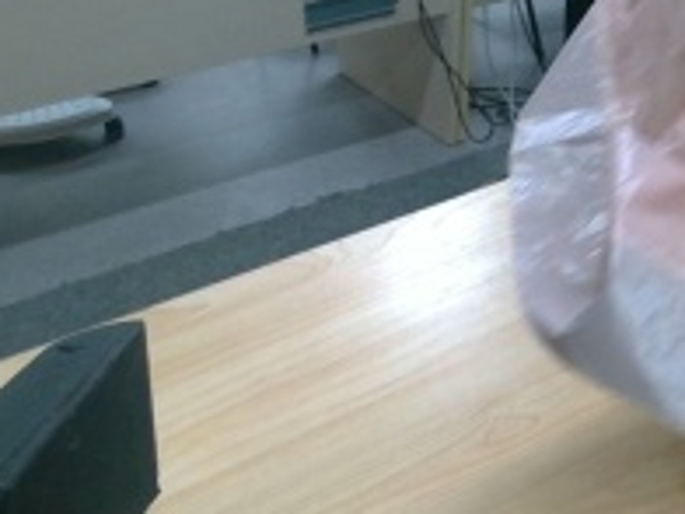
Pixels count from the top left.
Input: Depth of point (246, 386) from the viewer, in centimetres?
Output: 38.3 centimetres.
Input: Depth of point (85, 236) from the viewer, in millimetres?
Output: 1608 millimetres.
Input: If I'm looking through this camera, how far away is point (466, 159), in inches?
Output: 71.1 inches.
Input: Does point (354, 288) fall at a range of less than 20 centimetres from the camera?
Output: No.
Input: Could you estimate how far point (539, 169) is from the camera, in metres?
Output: 0.218 metres.
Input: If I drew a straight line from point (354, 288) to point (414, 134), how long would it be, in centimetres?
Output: 153.0 centimetres.
